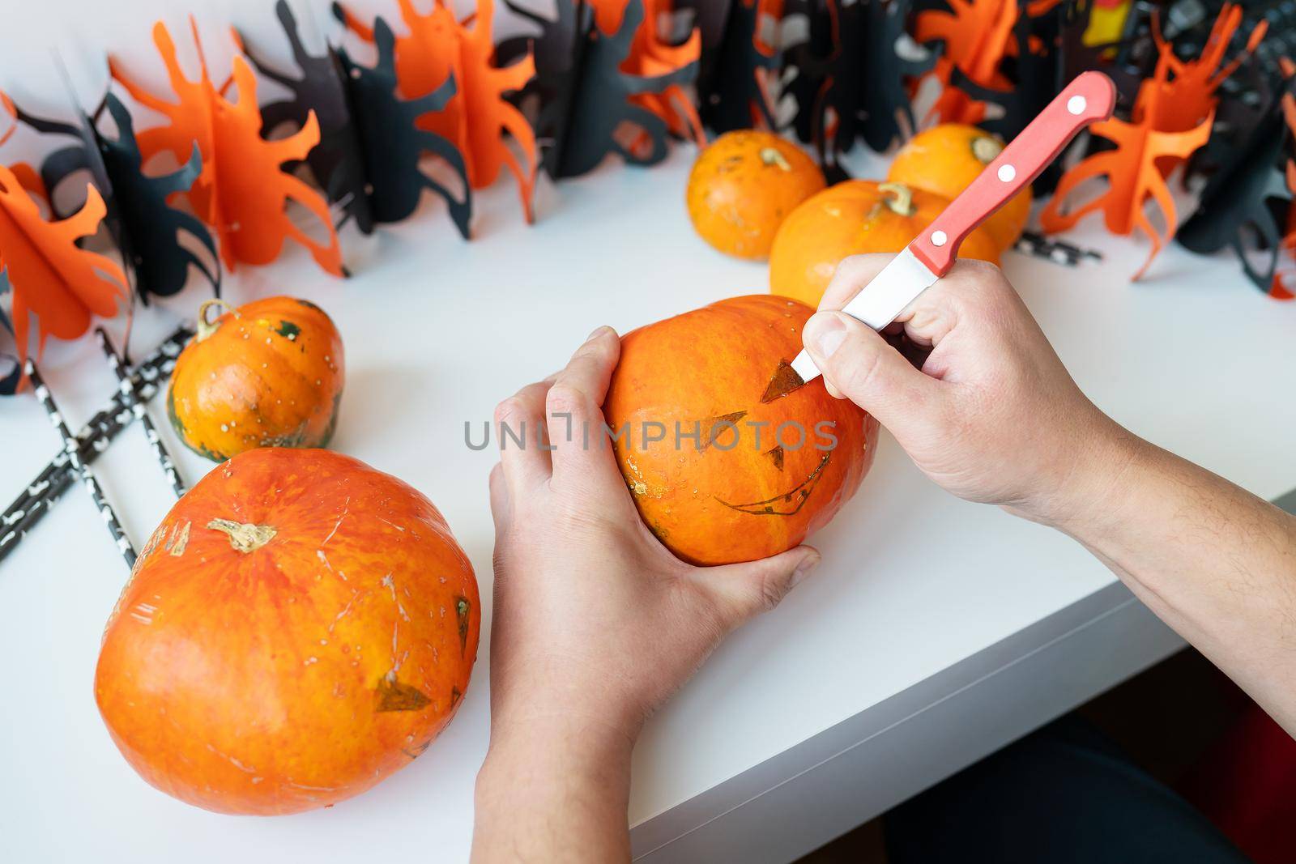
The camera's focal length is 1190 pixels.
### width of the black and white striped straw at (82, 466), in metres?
Roughly 0.006 m.

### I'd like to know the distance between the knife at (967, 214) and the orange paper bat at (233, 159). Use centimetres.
About 42.3 cm.

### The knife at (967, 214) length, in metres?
Estimated 0.196 m.

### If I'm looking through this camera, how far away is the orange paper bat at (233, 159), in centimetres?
The depth is 68.6 cm.

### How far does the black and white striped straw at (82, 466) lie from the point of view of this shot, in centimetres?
About 62.5 cm from the camera.

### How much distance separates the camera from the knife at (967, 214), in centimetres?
The knife at (967, 214) sits about 49.6 cm away.

